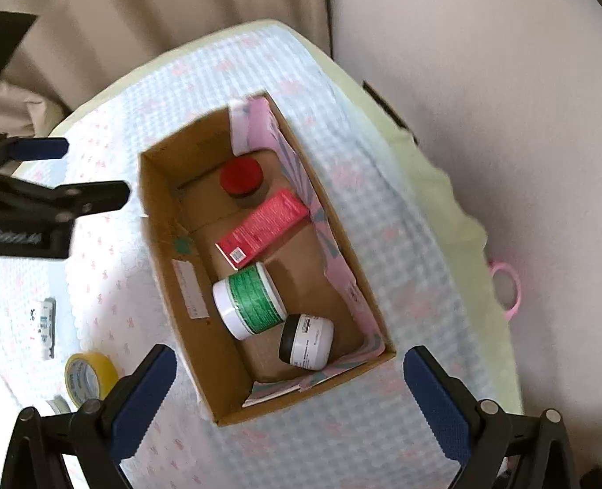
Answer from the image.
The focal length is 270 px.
Say which is more distant from the camera: pixel (306,383) or pixel (56,291).
Pixel (56,291).

need distance pixel (342,327) to pixel (166,464)
In cm, please. Roughly is fine. Say it as you would aloud.
Thirty-one centimetres.

What's the depth to pixel (342,327)? In cm, please. Roughly is fine. Say it as you would aloud.
Twenty-nine centimetres.

From the camera, how far is pixel (150,308)? In cm, please. Roughly is fine. Say it as you would aloud.
Thirty-one centimetres.

What is the distance between the camera and pixel (225,448)? In cm, please. Roughly is fine. Say it as you would aloud.
Twenty-five centimetres.

Find the distance between pixel (477,86) and the camera. In cm, please. Roughly is fine. Say it as you would aloud.
Thirty centimetres.

